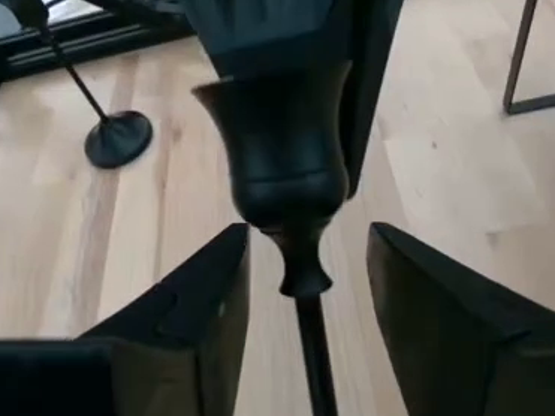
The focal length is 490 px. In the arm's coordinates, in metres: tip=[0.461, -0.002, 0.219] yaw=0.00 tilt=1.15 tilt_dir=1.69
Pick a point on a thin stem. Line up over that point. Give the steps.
Thin stem: pixel (305, 334)
Spot straight below the gripper: (305, 238)
Gap right in the image ≈ -0.003 m
Gap up in the image ≈ -0.019 m
Image right, in the arm's axes = (cos(yaw), sin(yaw)) = (cos(0.00), sin(0.00)) = (1.000, 0.000)
Image up, in the arm's axes = (-sin(yaw), cos(yaw)) = (0.000, 1.000)
Move = gap right · image right + gap up · image up = -0.003 · (1.000, 0.000) + (-0.019) · (0.000, 1.000) = (-0.003, -0.019) m
Target = tip + move = (0.461, -0.002) + (-0.003, -0.019) = (0.458, -0.021) m
Length of the move = √((-0.003)² + (-0.019)²) = 0.019 m
Lined up already (within 0.02 m)? 0.019 < 0.02, so yes
